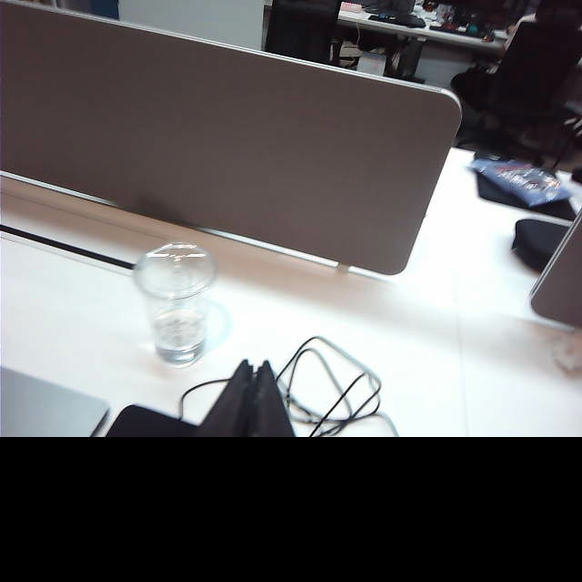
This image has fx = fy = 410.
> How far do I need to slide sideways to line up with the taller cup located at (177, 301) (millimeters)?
left 128
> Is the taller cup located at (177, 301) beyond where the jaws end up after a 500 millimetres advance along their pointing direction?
nope
